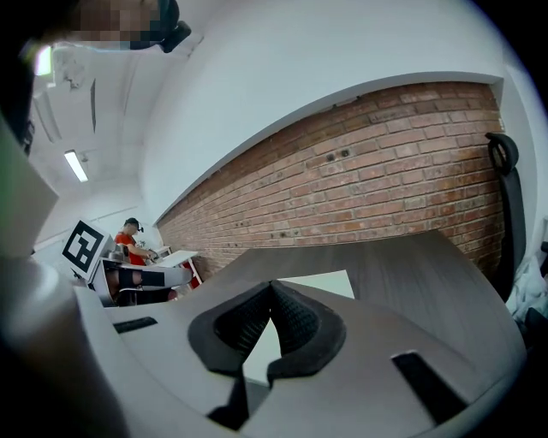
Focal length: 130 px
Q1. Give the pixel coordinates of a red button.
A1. not in frame

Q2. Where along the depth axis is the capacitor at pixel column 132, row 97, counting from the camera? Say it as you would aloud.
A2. not in the image

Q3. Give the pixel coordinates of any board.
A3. column 324, row 283

